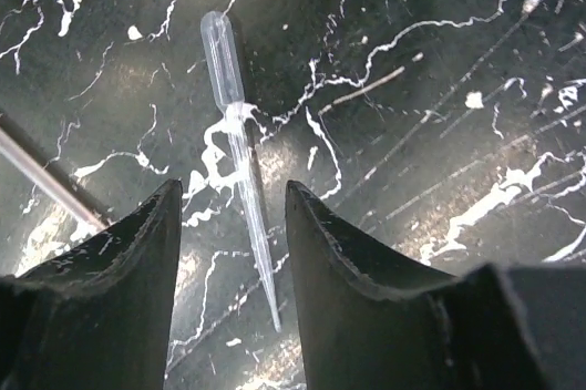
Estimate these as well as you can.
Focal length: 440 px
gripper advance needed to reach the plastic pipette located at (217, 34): 0.062 metres.
